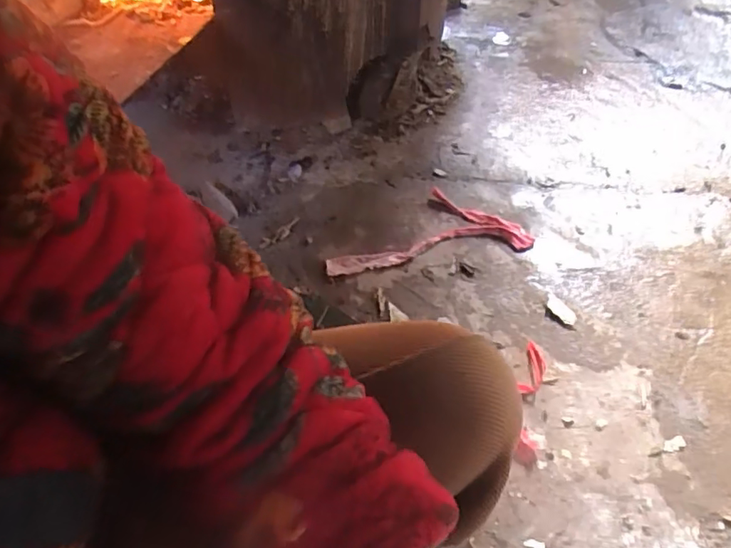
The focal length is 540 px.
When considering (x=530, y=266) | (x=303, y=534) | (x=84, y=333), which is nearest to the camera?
(x=84, y=333)

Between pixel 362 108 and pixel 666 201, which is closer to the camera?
pixel 666 201

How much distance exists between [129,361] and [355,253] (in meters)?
0.775

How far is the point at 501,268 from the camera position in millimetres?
997

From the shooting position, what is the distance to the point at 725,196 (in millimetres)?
1126

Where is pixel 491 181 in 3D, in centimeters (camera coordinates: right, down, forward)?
(26.6, -19.7, 114.8)

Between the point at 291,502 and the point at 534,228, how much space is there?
34.61 inches

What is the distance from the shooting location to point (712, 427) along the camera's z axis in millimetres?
815

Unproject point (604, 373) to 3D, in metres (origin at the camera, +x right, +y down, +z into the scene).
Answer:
(0.382, 0.159, 0.868)

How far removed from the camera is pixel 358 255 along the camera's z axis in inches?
39.68

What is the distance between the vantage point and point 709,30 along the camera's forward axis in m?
1.622

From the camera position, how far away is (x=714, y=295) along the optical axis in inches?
37.91

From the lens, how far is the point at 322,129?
121.1cm

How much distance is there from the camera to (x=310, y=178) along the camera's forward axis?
1156 mm

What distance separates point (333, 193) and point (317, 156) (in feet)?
0.422

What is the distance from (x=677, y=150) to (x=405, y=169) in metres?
0.619

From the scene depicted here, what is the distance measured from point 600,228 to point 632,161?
0.231 metres

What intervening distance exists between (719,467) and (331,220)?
755 millimetres

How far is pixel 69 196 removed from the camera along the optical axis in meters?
0.202

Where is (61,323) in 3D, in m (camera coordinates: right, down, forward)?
(-0.124, 0.020, 0.222)

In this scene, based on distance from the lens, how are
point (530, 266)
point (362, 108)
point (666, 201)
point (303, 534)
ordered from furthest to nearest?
point (362, 108) > point (666, 201) > point (530, 266) > point (303, 534)

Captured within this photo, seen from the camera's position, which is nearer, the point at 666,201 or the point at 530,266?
the point at 530,266

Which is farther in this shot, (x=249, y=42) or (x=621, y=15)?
(x=621, y=15)
